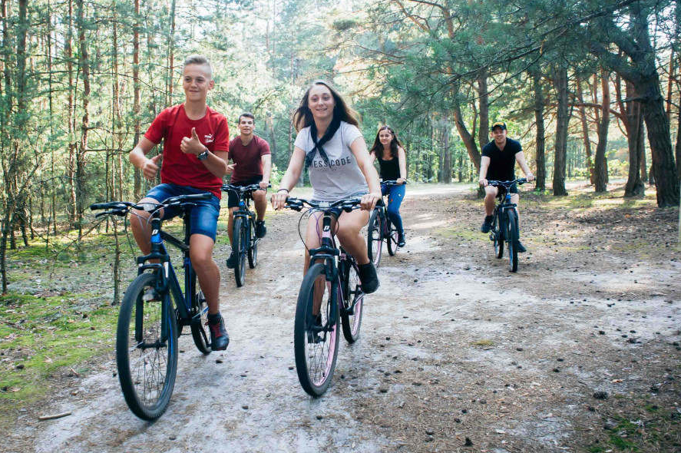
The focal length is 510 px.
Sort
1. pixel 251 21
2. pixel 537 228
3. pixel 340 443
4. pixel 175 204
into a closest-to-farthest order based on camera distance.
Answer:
pixel 340 443 → pixel 175 204 → pixel 537 228 → pixel 251 21

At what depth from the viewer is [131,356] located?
284 centimetres

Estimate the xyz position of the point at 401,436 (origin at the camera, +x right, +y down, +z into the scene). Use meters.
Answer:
(0.34, 1.18, 2.95)

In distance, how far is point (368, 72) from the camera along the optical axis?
1764 centimetres

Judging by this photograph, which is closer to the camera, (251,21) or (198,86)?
(198,86)

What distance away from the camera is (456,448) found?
284 cm

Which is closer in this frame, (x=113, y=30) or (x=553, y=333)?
(x=553, y=333)

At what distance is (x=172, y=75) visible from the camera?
13259mm

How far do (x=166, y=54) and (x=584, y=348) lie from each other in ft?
40.9

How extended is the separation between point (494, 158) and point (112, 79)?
8.31 meters

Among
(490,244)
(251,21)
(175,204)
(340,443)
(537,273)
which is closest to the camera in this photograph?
(340,443)

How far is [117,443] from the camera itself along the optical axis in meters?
2.78

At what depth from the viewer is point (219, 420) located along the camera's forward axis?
3071 mm

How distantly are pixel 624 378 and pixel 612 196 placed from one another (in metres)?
16.2

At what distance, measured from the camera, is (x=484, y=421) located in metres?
3.15

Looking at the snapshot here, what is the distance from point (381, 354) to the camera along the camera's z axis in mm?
4272

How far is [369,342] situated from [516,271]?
3.63m

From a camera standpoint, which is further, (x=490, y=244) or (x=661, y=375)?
(x=490, y=244)

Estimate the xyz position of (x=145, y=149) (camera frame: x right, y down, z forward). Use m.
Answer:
(-1.44, -0.57, 3.67)

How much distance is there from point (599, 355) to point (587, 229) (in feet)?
26.9

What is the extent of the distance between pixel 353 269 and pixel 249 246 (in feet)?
11.5

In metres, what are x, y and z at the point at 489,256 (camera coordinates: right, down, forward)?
(2.43, 0.49, 8.62)

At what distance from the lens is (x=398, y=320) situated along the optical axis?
17.2ft
